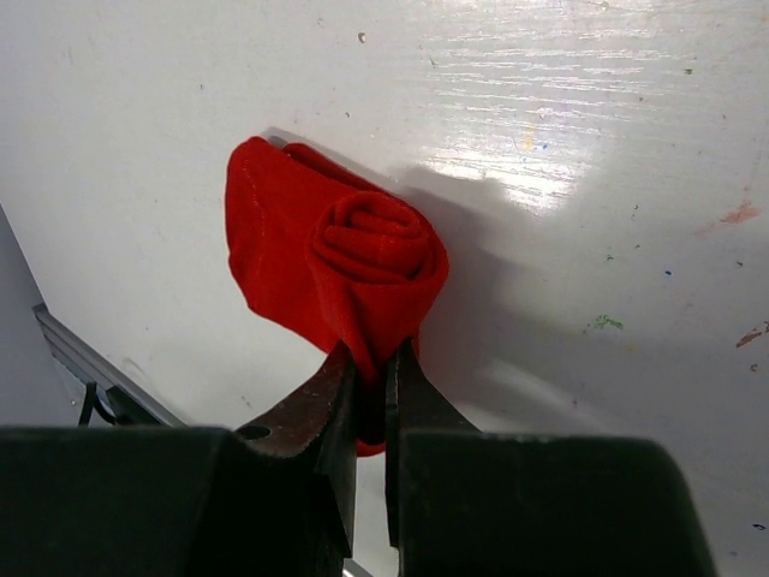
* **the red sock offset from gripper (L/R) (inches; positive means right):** -0.4
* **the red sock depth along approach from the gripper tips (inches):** 0.2
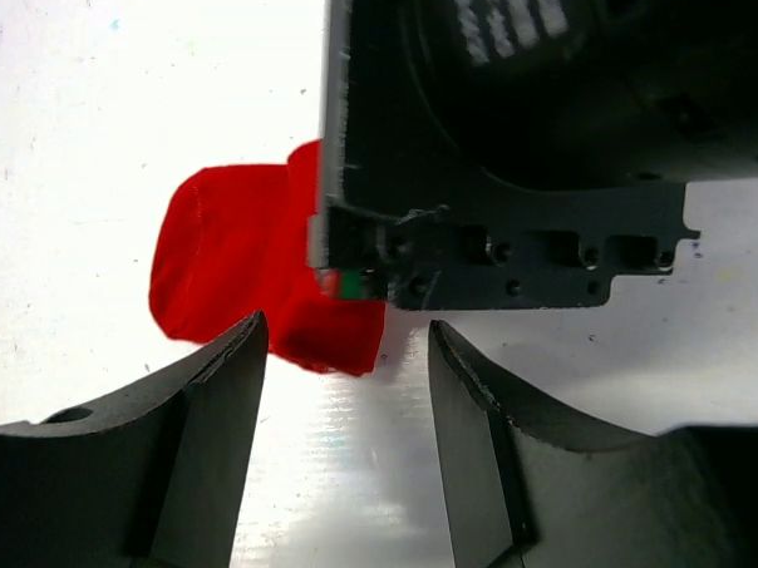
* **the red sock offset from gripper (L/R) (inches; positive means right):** -2.1
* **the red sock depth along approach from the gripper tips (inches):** 2.2
